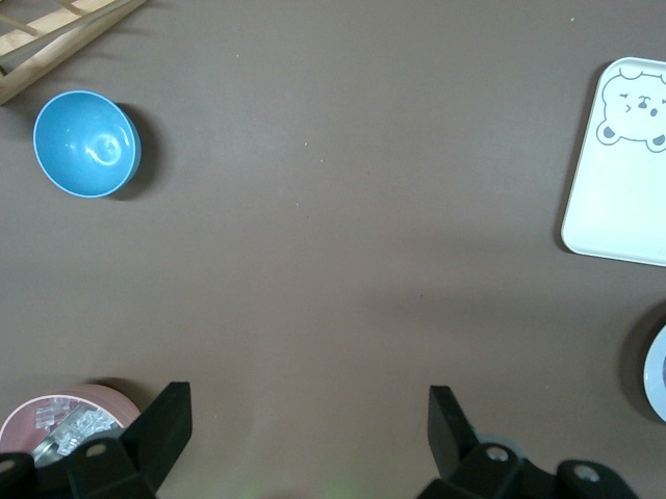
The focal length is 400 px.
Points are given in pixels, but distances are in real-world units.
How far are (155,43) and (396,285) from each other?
48.0 cm

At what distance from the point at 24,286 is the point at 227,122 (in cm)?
40.5

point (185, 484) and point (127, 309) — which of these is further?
point (185, 484)

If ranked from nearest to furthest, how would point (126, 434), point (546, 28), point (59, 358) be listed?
point (126, 434)
point (546, 28)
point (59, 358)

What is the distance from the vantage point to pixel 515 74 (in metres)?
0.545

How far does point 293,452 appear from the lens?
0.652 meters

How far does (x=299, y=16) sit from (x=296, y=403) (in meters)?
0.567

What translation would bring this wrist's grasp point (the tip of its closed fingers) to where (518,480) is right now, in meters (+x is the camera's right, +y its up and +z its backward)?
(0.055, 0.007, 0.067)

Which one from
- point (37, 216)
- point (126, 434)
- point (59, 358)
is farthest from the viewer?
point (59, 358)

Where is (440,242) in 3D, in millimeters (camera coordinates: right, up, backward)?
(152, 17, -587)

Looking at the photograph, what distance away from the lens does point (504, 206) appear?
576 millimetres

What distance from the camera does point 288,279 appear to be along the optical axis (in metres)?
0.602

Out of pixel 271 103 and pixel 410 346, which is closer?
pixel 271 103

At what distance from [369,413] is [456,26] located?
1.892 ft

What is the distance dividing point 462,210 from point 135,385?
0.573m

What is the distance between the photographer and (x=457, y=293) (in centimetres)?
60.0

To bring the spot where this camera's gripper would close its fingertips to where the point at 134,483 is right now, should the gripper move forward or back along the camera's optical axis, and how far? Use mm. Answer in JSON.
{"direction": "back", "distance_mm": 80}

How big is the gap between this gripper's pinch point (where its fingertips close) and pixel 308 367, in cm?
47.6

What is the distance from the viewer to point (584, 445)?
0.638 metres

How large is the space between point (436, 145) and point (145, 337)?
1.720 ft

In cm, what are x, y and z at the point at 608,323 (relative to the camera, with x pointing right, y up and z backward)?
(41.0, -10.5, -60.3)

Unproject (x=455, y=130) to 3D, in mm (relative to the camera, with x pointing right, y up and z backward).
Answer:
(165, 172, -559)

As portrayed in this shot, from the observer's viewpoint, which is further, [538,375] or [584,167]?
[538,375]

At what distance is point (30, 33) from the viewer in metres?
0.495

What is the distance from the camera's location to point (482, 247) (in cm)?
58.7

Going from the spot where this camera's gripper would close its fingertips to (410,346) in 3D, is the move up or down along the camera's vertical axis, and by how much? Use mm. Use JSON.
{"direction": "down", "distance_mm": 79}

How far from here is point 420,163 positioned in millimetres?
569
